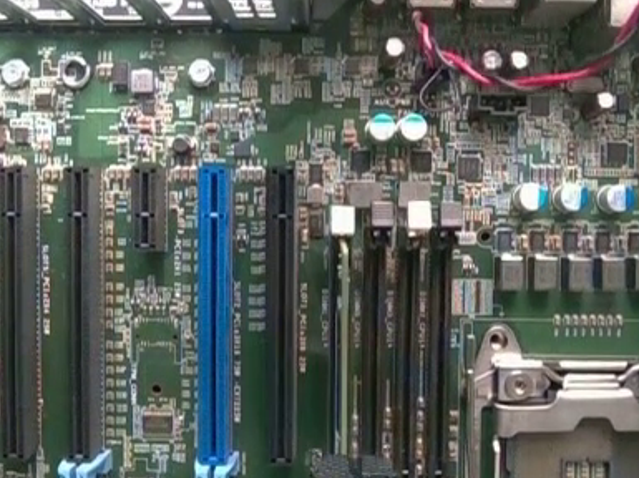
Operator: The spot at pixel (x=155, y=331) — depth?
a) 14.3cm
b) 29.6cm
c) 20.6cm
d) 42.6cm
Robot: c)
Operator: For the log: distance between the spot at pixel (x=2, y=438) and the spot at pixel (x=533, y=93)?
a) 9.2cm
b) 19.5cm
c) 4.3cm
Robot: b)
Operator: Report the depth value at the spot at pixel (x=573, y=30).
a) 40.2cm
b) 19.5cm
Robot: b)
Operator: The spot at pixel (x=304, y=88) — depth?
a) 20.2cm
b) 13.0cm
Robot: a)
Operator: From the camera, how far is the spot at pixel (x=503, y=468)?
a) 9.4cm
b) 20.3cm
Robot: b)
